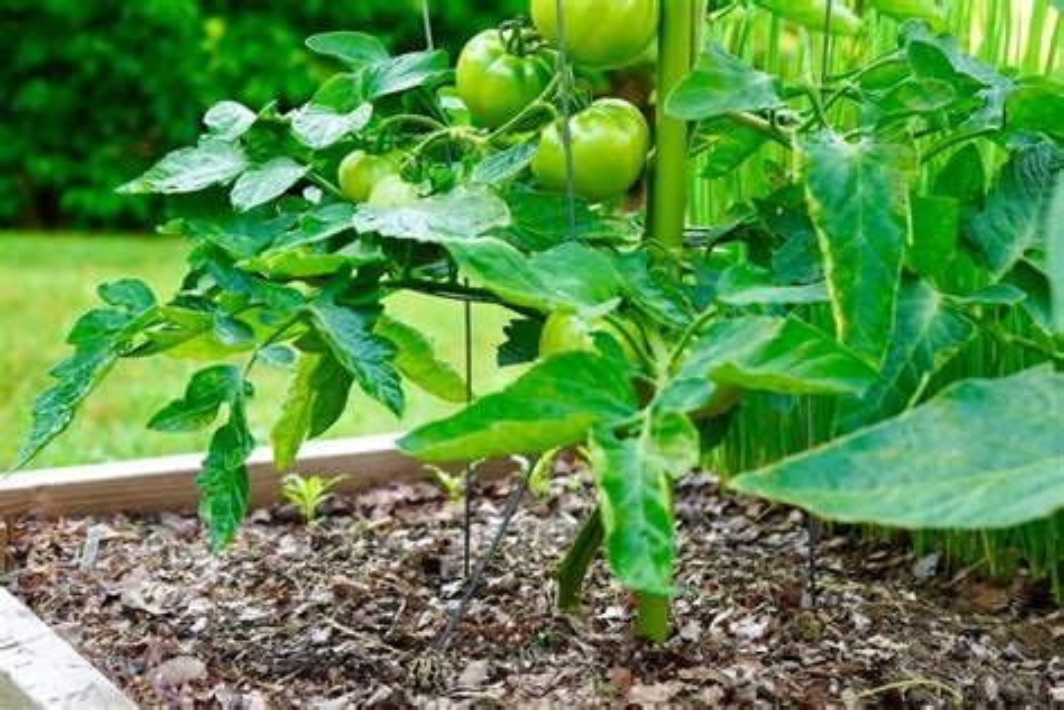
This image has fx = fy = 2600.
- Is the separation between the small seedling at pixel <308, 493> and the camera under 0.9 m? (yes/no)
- No
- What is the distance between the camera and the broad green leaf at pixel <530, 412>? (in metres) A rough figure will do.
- About 1.3 m
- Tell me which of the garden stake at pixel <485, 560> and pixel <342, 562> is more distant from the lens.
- Pixel <342, 562>
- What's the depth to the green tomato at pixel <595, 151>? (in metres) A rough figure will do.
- About 1.6 m
